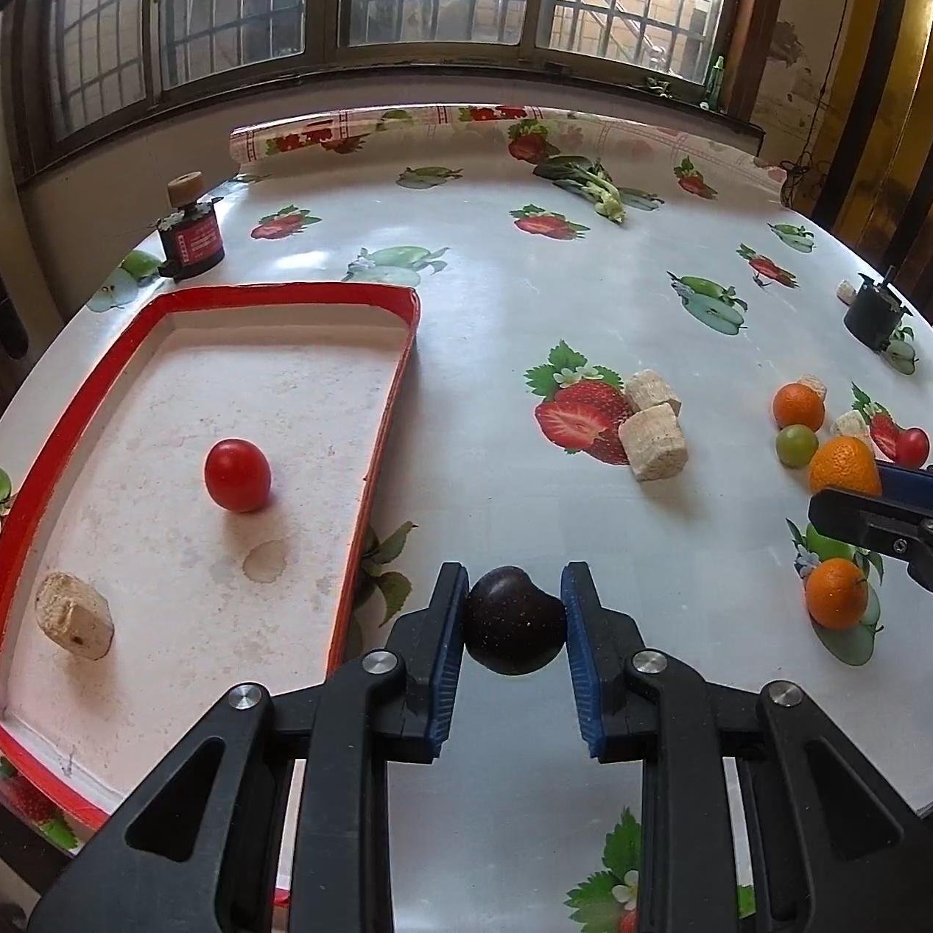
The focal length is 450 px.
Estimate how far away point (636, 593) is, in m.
0.183
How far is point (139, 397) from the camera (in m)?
0.214
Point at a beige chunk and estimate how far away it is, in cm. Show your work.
Location: (652, 436)
Endpoints: (641, 411), (666, 477)
Apparent size = √((666 - 641)² + (477 - 411)²) = 71 px
True size ≈ 3.5 cm
Depth = focal length · true size / apparent size = 450 · 3.5 / 71 = 22.2 cm
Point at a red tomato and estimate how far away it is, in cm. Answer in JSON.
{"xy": [234, 465], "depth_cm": 16.2}
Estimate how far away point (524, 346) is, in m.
0.274
